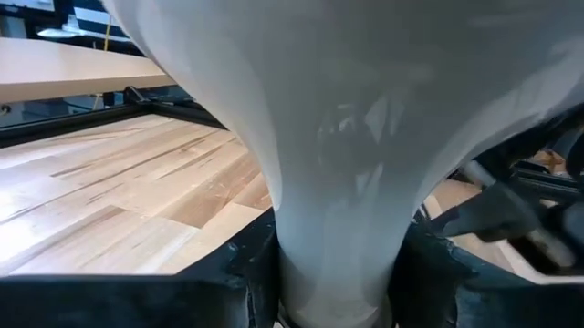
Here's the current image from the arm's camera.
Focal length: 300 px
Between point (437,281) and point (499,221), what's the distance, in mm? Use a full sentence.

The Euclidean distance from point (437,281) to point (499,221) measures 128 mm.

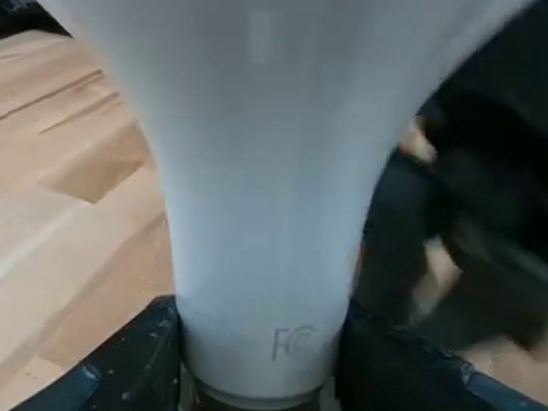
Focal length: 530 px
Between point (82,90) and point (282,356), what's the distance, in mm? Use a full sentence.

The Euclidean distance from point (82,90) to point (282,356) measures 374 mm.

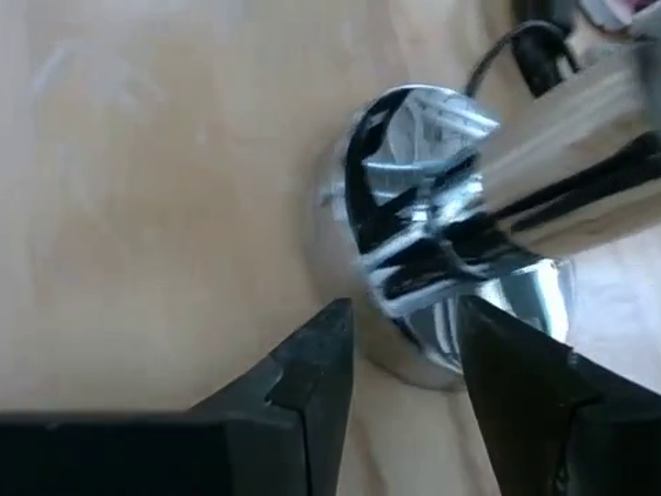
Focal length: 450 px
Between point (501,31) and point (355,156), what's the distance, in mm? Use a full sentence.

The Euclidean distance from point (501,31) to point (355,156) measures 154 mm.

